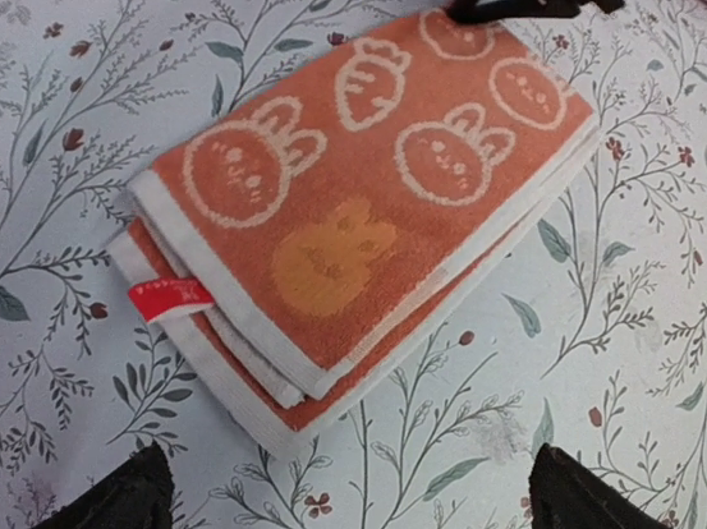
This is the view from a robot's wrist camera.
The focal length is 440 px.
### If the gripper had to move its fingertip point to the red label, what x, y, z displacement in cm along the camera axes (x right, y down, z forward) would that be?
-8.0, -3.4, 8.3

